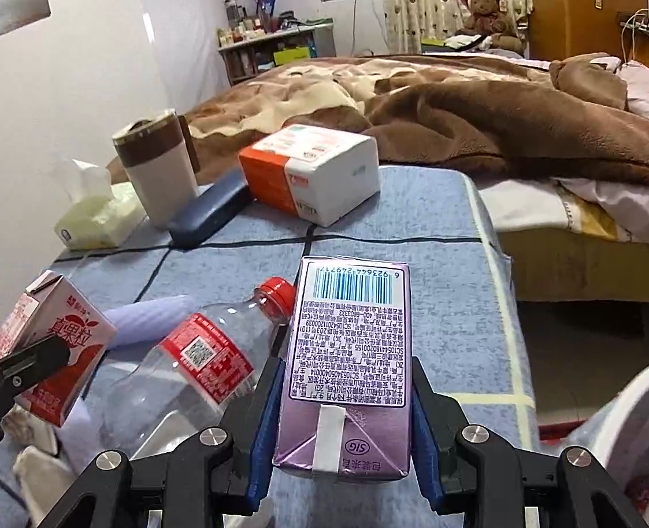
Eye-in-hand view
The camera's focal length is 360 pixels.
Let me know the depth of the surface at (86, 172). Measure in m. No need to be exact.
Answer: 0.39 meters
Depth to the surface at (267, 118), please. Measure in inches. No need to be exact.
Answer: 31 inches
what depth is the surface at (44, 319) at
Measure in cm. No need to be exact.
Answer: 13 centimeters
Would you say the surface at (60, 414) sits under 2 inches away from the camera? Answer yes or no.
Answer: No
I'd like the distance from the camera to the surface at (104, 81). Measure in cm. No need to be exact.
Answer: 129 centimeters
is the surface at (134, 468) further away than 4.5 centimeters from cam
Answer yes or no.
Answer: Yes
